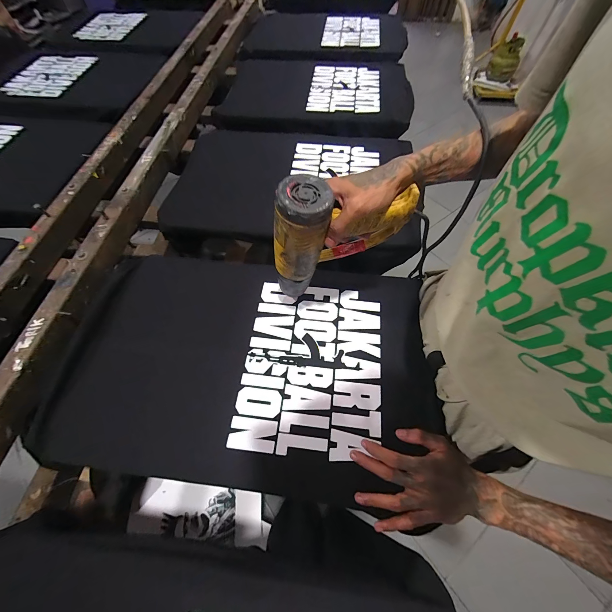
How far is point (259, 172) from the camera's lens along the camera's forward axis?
29.40 inches

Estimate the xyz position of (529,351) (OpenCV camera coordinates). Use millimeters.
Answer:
(208, 43, 247)

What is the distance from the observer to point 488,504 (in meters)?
0.343

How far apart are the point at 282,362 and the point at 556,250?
38.5 cm

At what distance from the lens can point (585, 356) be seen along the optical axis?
0.205m

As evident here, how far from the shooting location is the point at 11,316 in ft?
1.652

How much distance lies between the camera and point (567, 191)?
187mm

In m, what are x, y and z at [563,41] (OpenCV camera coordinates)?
(0.229, -0.235, 0.236)

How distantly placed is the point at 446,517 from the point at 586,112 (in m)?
0.443

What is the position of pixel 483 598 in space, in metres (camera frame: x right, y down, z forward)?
(0.685, 1.126, 1.021)

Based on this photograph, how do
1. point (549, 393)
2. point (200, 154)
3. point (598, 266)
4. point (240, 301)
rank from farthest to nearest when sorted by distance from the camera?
point (200, 154)
point (240, 301)
point (549, 393)
point (598, 266)

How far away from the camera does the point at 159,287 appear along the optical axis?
50.9 cm

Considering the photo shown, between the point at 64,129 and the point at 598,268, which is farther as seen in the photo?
the point at 64,129

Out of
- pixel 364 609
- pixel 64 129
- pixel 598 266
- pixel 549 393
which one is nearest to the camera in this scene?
pixel 598 266

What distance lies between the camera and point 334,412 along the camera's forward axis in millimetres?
433

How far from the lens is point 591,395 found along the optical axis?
0.216 m

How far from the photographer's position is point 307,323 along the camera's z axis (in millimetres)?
506

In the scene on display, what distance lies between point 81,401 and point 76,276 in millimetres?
232

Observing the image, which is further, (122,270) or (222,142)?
(222,142)

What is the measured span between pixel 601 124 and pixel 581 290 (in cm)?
10.7

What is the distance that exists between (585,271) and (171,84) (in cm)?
115.9

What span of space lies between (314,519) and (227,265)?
51.0cm

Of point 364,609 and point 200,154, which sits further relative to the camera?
point 200,154
